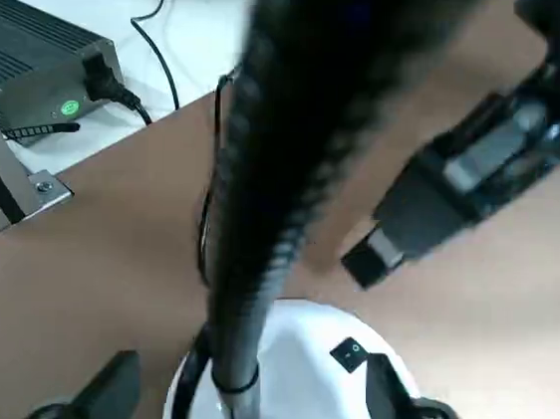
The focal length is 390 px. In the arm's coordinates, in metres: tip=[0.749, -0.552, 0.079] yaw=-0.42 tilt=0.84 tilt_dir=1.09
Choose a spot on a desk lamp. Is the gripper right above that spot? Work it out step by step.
Desk lamp: at (324, 417)
Where the gripper would land: (254, 408)
Offset right in the picture ≈ 0.036 m
Offset up in the picture ≈ -0.006 m
Picture right, in the arm's axes = (cos(yaw), sin(yaw)) = (cos(-0.42), sin(-0.42)) = (0.913, -0.408)
Picture up, in the arm's axes = (-sin(yaw), cos(yaw)) = (0.408, 0.913)
Move = offset right × picture right + offset up × picture up = 0.036 × (0.913, -0.408) + (-0.006) × (0.408, 0.913) = (0.030, -0.020) m
New position = tip + move = (0.749, -0.552) + (0.030, -0.020) = (0.779, -0.572) m
Distance to move = √(0.030² + (-0.020)²) = 0.036 m
Lined up (within 0.02 m)? 0.036 ≥ 0.02, so no
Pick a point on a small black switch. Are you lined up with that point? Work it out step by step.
Small black switch: at (348, 355)
Where the gripper would land: (254, 408)
Offset right in the picture ≈ 0.052 m
Offset up in the picture ≈ 0.028 m
Picture right, in the arm's axes = (cos(yaw), sin(yaw)) = (cos(-0.42), sin(-0.42)) = (0.913, -0.408)
Picture up, in the arm's axes = (-sin(yaw), cos(yaw)) = (0.408, 0.913)
Move = offset right × picture right + offset up × picture up = 0.052 × (0.913, -0.408) + 0.028 × (0.408, 0.913) = (0.059, 0.004) m
New position = tip + move = (0.749, -0.552) + (0.059, 0.004) = (0.808, -0.548) m
Distance to move = √(0.059² + 0.004²) = 0.059 m
Lined up (within 0.02 m)? 0.059 ≥ 0.02, so no
